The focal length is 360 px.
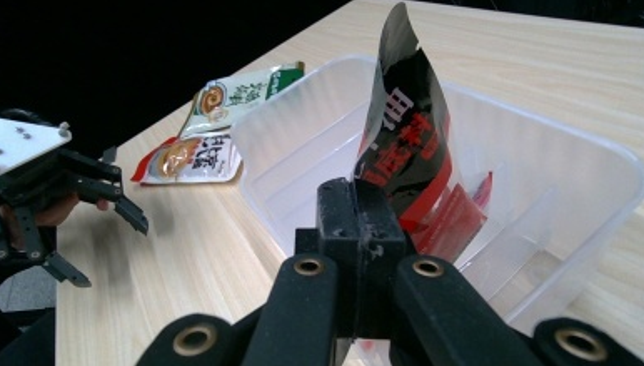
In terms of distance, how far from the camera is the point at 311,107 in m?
0.320

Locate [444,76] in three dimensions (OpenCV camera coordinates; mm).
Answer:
(136, -119, 405)

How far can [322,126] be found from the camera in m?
0.333

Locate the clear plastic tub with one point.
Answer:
[618, 176]

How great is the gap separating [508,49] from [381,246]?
408 millimetres

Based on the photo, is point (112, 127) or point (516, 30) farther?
point (112, 127)

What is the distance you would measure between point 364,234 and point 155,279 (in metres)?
0.309

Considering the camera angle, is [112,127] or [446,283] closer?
[446,283]

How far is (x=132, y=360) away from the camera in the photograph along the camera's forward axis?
278 millimetres

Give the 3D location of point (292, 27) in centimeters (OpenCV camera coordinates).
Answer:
(-8.3, -43.8, 101.5)

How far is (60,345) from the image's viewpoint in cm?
31.2

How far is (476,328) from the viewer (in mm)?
55

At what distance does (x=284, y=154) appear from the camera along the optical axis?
322mm

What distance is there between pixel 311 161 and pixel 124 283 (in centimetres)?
21.7

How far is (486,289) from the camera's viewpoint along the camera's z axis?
214 millimetres

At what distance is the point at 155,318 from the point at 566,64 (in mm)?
441

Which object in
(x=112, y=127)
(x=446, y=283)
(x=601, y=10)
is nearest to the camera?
(x=446, y=283)

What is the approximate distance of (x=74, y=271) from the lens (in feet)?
0.960
